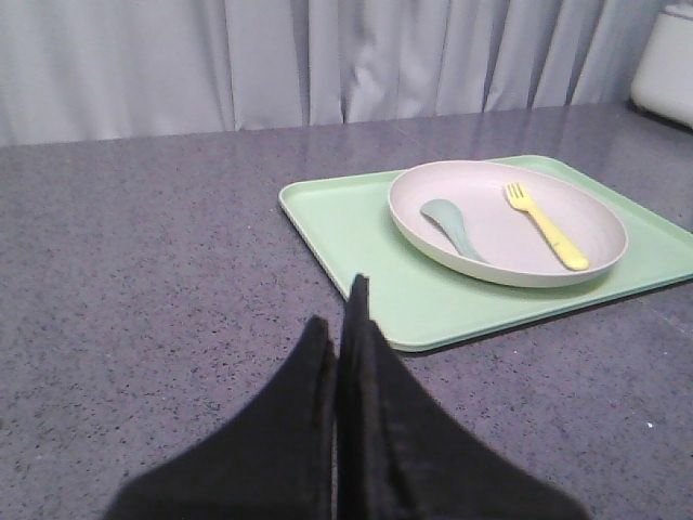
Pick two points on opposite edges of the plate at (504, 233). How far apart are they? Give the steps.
True size ≈ 21.4 cm
Edges: (389, 195), (623, 254)
Size in pixels = √((623 − 389)² + (254 − 195)²) = 241 px
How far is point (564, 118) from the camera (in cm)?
89.3
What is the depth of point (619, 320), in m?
0.432
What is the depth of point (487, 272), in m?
0.429
